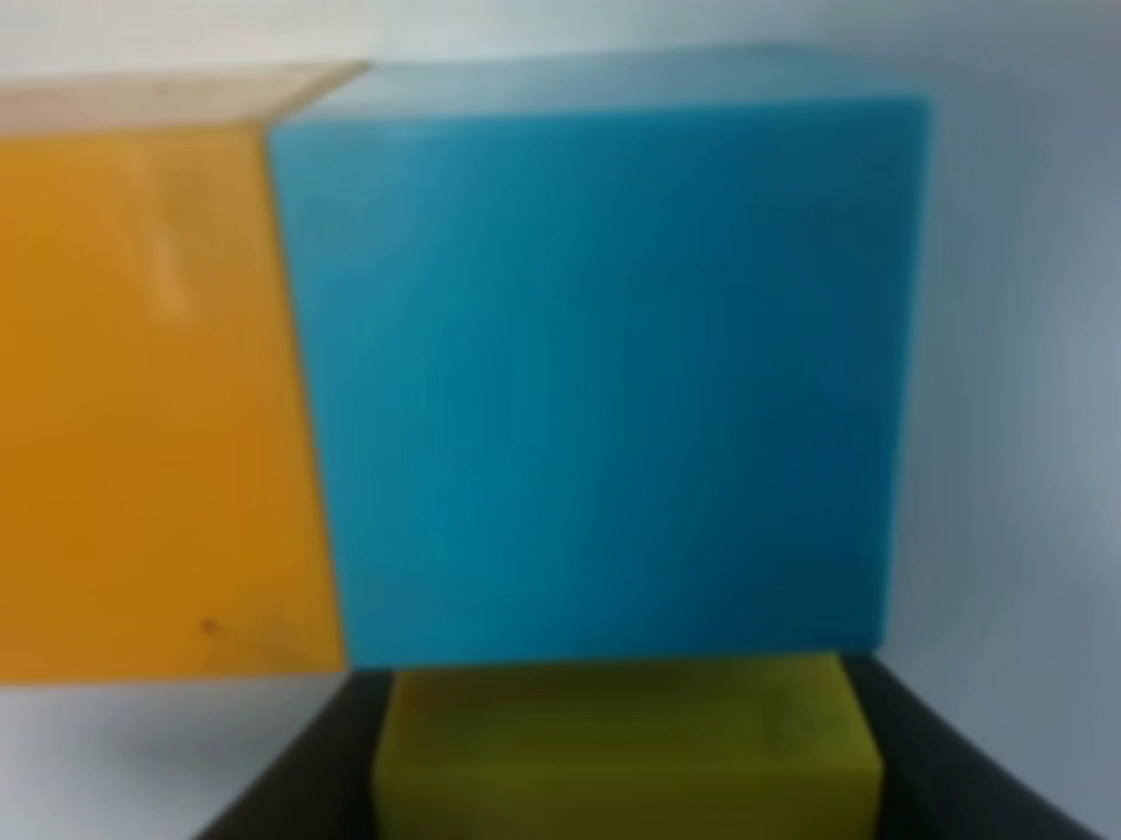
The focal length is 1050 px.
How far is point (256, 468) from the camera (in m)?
0.07
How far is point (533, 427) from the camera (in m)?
0.07
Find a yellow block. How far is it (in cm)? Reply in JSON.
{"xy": [626, 758], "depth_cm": 9.2}
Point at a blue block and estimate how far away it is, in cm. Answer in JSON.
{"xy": [605, 361], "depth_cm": 7.0}
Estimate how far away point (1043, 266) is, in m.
0.11
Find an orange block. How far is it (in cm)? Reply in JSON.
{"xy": [148, 394], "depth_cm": 7.2}
